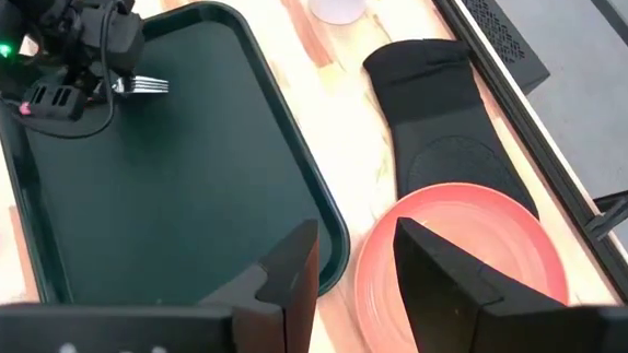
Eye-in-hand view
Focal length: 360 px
- viewer distance to the surface at (437, 267) (centimeters): 7.5
- depth to the surface at (42, 28) (centimeters): 33.7
- the surface at (590, 79) depth (from camera) (centimeters): 139.1
- lens-to-surface at (103, 275) distance (centimeters): 43.8
- the surface at (597, 136) depth value (centimeters): 132.6
- depth at the surface at (486, 325) (centimeters): 5.7
- the surface at (228, 163) depth estimate (centimeters): 48.0
